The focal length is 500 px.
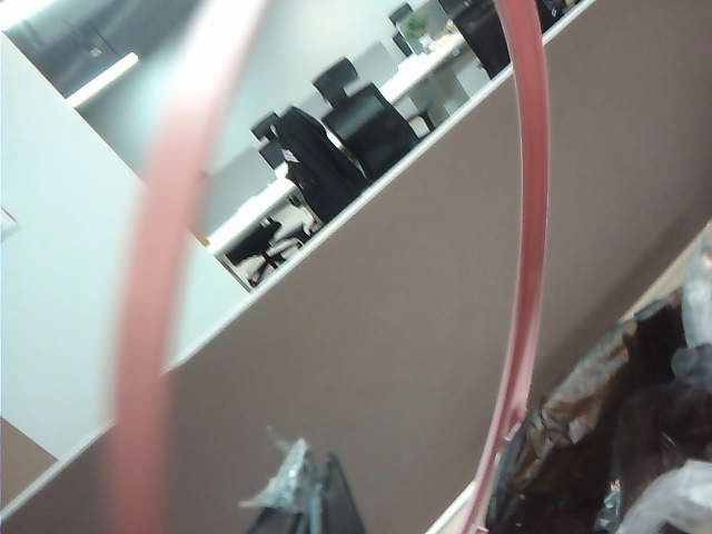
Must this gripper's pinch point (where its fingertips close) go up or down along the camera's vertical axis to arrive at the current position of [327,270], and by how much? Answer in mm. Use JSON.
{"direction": "up", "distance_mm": 36}

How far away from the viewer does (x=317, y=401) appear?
468 millimetres

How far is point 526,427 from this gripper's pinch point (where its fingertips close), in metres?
0.180

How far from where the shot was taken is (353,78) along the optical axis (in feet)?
9.806

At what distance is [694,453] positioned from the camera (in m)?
0.258

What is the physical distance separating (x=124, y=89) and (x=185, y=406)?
566.1 cm

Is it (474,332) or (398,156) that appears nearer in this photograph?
(474,332)

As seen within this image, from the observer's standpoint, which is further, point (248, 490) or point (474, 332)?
point (474, 332)

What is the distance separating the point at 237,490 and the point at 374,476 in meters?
0.133

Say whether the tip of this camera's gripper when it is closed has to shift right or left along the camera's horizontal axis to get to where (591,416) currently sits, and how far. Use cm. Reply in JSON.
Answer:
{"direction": "right", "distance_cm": 11.6}

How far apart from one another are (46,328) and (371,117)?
215.3 centimetres

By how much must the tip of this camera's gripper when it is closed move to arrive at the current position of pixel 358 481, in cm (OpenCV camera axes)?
(0.3, 17.0, 40.1)

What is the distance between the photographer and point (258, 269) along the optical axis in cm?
417.5

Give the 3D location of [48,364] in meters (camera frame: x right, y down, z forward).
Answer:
(-0.941, 0.285, 1.506)

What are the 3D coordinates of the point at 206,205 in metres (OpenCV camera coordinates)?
(-1.145, -0.455, 3.641)

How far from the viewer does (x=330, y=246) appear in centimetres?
45.2

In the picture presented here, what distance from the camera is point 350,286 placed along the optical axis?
0.464 meters

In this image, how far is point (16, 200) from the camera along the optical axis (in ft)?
5.225

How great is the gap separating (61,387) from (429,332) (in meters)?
1.427

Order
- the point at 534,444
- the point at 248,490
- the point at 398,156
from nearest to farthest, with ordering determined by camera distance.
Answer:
1. the point at 534,444
2. the point at 248,490
3. the point at 398,156

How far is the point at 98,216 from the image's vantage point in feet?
5.837

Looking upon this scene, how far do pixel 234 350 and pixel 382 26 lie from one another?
549.8 cm

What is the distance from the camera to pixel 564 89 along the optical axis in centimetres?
52.2

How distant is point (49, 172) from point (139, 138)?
3.995 meters

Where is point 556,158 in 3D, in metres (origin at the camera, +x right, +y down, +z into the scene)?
(0.200, -0.115, 0.530)

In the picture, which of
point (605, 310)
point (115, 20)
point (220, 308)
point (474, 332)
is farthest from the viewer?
point (115, 20)
